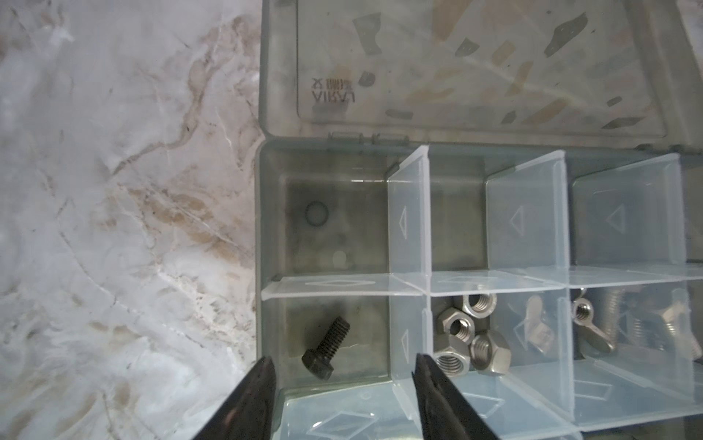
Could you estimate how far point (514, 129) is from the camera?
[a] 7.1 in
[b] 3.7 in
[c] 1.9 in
a
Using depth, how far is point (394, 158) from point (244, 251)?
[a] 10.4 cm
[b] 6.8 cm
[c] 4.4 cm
a
